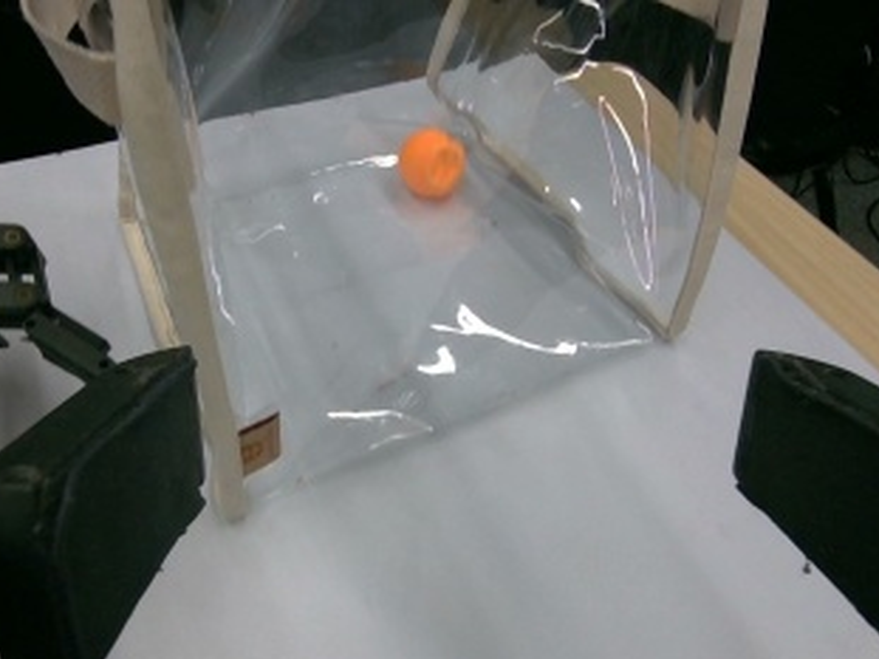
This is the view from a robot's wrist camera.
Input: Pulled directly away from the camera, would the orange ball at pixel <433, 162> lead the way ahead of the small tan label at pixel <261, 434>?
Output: yes
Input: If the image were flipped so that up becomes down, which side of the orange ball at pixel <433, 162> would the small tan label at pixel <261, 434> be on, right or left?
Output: left
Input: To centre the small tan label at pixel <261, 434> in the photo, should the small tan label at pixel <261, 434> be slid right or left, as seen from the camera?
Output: right
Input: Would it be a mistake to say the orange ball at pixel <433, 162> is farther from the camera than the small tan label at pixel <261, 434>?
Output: no
